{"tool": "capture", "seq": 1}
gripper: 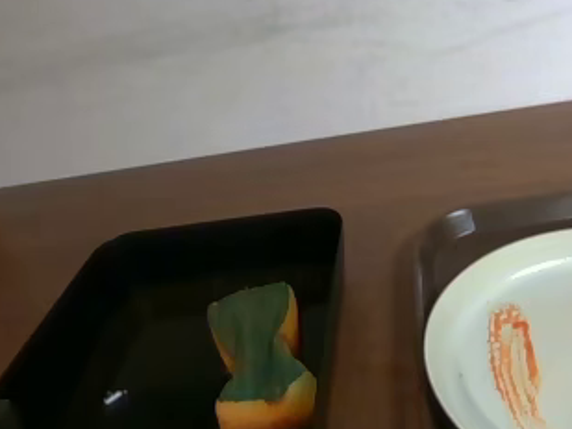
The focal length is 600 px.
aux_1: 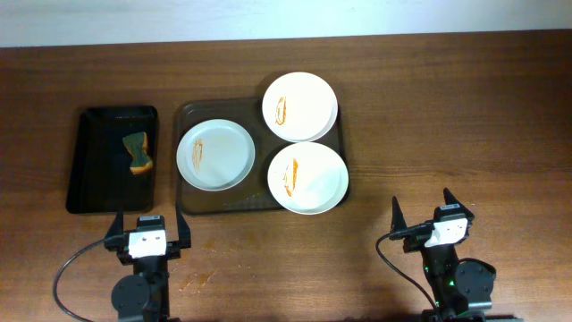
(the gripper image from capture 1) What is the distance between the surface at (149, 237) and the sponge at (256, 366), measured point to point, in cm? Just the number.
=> 17.3
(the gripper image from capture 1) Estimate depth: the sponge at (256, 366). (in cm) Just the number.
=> 31.5
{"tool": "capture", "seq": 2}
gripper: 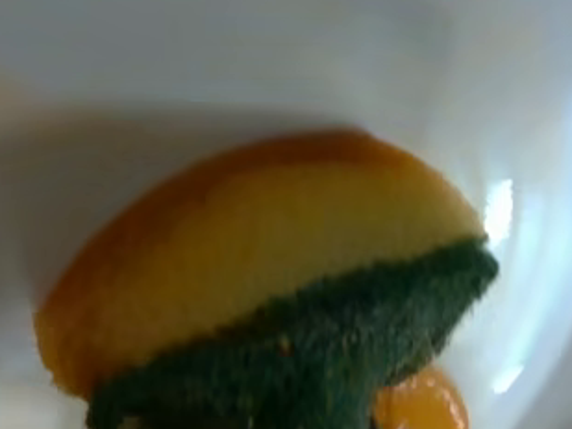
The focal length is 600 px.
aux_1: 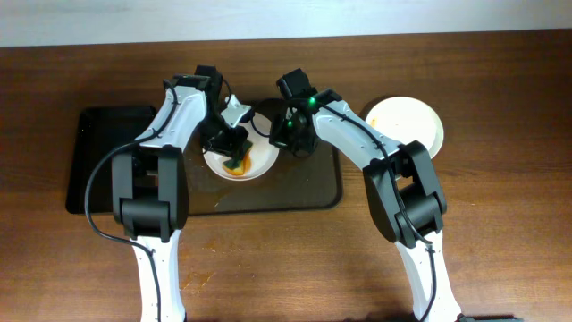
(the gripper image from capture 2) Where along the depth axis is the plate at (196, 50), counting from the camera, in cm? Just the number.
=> 7.7
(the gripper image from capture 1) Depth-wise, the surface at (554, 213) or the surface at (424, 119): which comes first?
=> surface at (554, 213)
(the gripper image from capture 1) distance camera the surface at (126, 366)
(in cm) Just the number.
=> 38.9
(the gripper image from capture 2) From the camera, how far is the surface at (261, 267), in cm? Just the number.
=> 7.4
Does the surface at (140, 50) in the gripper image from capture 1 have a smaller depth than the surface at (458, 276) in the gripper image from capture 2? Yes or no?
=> No
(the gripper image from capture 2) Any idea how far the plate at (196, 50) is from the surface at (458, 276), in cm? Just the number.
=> 4.3
